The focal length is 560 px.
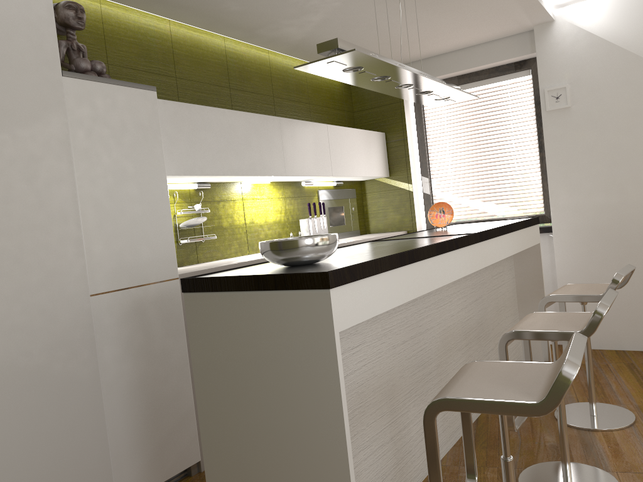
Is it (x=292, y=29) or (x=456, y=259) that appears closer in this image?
(x=456, y=259)

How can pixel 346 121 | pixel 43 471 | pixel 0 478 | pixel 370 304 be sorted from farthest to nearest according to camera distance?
pixel 346 121, pixel 43 471, pixel 0 478, pixel 370 304

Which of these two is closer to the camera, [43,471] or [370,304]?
[370,304]

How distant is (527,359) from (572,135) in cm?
247

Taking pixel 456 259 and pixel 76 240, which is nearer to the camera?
pixel 76 240

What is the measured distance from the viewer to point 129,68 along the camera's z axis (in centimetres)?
337

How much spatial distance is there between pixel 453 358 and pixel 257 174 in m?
1.75

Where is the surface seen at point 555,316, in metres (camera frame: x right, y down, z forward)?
(1.06, 0.34, 2.53)

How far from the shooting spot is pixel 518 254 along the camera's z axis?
4.25 m

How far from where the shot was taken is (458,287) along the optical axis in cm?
324

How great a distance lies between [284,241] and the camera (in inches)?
79.7

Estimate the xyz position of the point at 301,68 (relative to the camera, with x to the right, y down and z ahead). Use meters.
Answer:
(-0.09, -0.78, 2.52)

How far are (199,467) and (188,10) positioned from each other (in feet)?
8.84

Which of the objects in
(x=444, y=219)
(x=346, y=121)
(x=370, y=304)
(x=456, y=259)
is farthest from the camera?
(x=346, y=121)

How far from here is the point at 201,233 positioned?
3772 mm

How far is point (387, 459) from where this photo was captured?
239 centimetres

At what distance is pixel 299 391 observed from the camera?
183 centimetres

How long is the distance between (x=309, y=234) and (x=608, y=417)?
2.47 m

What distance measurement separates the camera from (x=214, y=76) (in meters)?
3.99

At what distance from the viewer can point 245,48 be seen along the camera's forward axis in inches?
169

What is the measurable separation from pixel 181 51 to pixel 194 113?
0.67m

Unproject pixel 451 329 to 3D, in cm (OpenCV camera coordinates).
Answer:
(72, 49, 310)

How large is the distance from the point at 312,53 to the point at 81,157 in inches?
102
